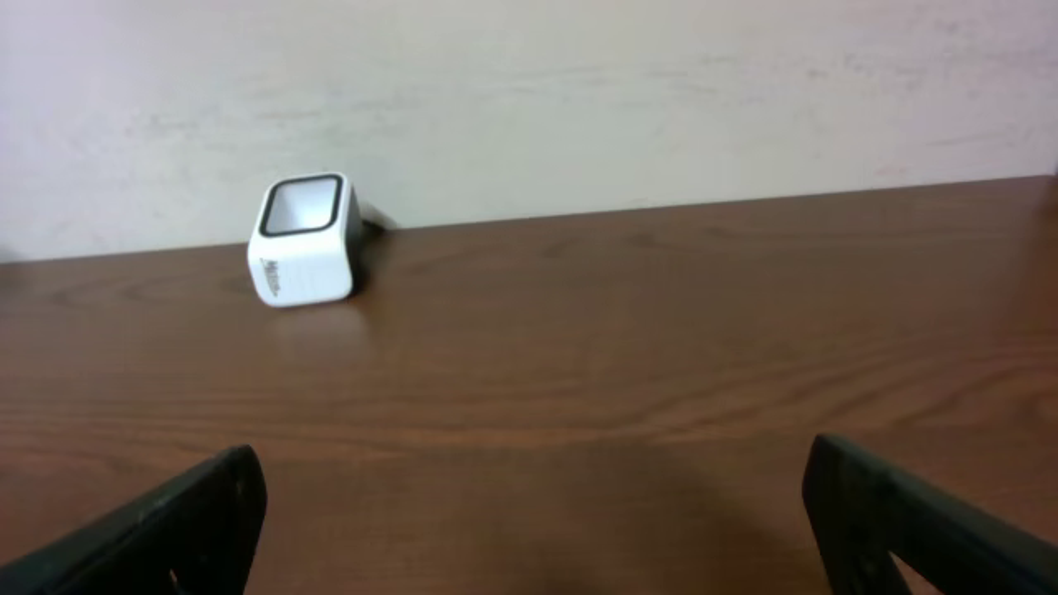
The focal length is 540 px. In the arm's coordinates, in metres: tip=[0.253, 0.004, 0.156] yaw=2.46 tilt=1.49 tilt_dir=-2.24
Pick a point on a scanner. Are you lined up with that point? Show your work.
Scanner: at (305, 240)
Spot straight below the gripper: below the image
Gap right in the image ≈ -0.203 m
Gap up in the image ≈ 0.356 m
Image right, in the arm's axes = (cos(yaw), sin(yaw)) = (cos(2.46), sin(2.46)) = (-0.777, 0.630)
Image up, in the arm's axes = (-sin(yaw), cos(yaw)) = (-0.630, -0.777)
Move = gap right * image right + gap up * image up = -0.203 * (-0.777, 0.630) + 0.356 * (-0.630, -0.777) = (-0.067, -0.405) m
Goal = tip + move = (0.253, 0.004) + (-0.067, -0.405) = (0.186, -0.401) m
Length of the move = sqrt((-0.067)^2 + (-0.405)^2) = 0.411 m
Lined up (within 0.02 m)? 0.411 >= 0.02, so no
